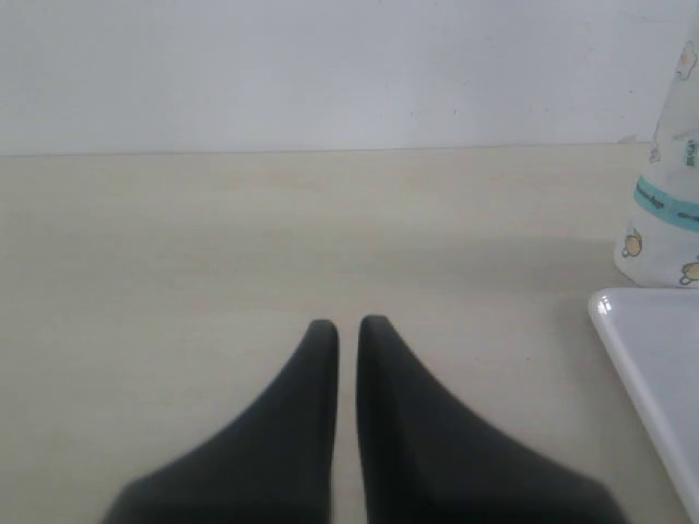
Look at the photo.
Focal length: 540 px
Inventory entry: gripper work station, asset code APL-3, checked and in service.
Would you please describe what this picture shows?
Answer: Two dark gripper fingers reach over a mostly empty light wood-toned surface in front of a white wall, with a white patterned roll-like item and part of a pale grey tray-like object at the right.
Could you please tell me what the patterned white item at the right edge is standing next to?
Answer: A pale grey tray-like object
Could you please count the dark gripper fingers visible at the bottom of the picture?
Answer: Two
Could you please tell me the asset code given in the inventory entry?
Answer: The asset code is APL-3.
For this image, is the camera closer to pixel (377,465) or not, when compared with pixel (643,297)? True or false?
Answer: true
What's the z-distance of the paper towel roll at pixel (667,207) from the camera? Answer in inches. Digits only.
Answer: 15.7
